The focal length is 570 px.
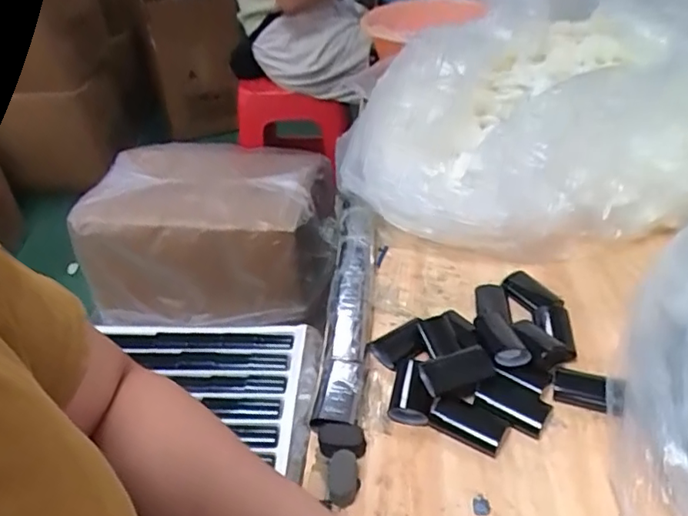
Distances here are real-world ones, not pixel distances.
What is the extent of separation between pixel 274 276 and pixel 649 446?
980 millimetres

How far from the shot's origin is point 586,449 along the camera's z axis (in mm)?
457

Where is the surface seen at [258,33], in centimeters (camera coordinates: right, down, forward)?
(-23.8, -62.4, 158.0)

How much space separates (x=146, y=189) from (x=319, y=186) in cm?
43.3

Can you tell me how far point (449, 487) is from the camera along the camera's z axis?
43.4 cm

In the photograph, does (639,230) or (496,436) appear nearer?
(496,436)

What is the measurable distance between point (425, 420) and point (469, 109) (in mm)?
506

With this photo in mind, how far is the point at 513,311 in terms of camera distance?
60.2 centimetres

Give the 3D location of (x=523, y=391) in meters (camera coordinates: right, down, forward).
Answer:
(0.153, 0.114, 0.485)

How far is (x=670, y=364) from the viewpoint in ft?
1.47

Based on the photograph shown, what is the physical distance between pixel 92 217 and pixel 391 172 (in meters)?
0.94

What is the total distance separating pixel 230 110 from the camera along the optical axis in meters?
2.46

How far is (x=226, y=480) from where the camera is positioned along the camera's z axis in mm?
289

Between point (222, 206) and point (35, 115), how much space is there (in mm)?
995

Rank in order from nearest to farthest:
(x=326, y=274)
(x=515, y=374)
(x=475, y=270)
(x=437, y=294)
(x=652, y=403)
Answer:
(x=652, y=403), (x=515, y=374), (x=437, y=294), (x=475, y=270), (x=326, y=274)

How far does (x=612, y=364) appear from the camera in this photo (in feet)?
1.67

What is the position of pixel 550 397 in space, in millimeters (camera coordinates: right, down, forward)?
(177, 119, 486)

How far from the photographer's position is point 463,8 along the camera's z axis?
136.4cm

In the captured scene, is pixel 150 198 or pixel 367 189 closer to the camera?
pixel 367 189

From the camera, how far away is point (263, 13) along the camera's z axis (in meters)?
1.55

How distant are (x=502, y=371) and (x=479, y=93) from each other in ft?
1.64

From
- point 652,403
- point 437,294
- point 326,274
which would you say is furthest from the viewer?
point 326,274

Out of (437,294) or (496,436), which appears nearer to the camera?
(496,436)
